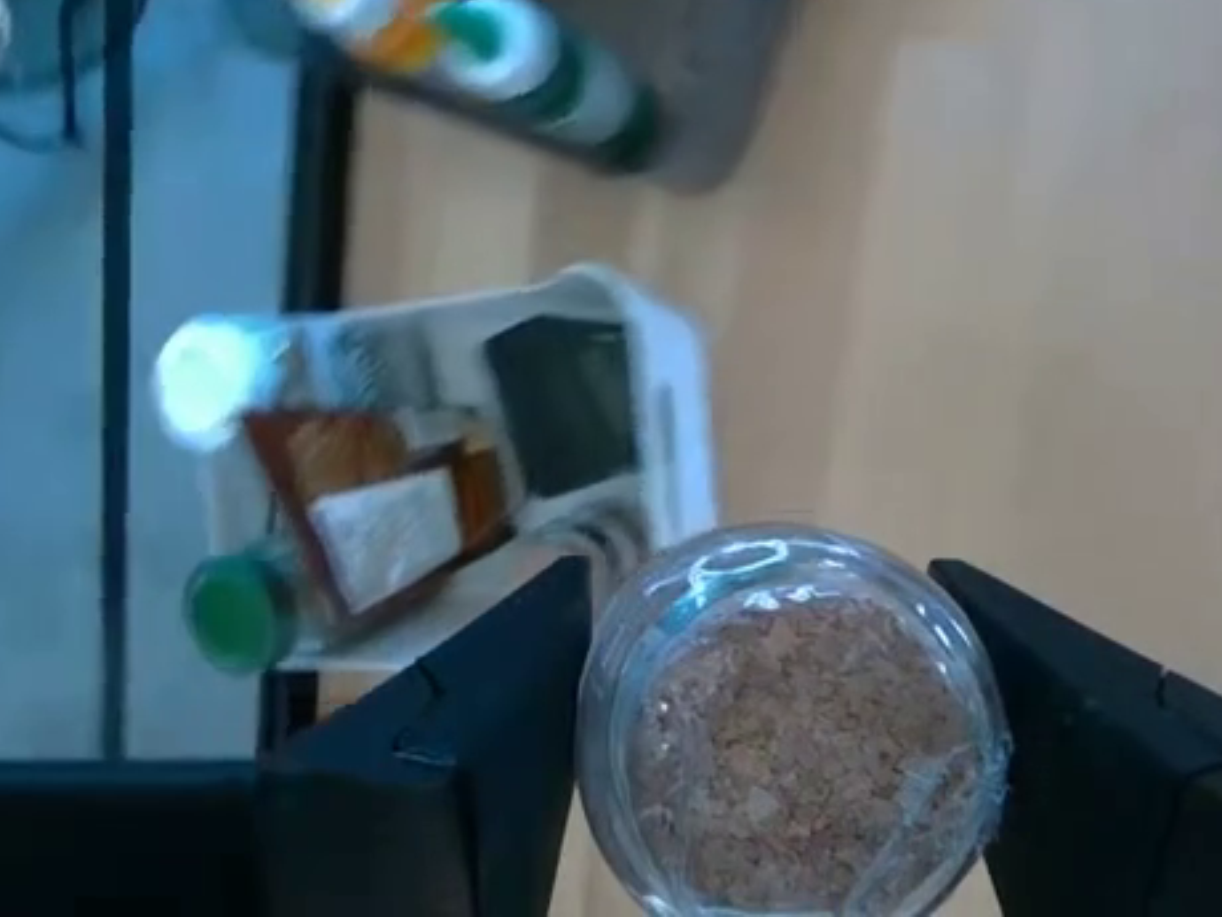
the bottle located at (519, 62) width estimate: 3.3 cm
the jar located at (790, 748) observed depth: 7.2 cm
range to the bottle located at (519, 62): 26.1 cm
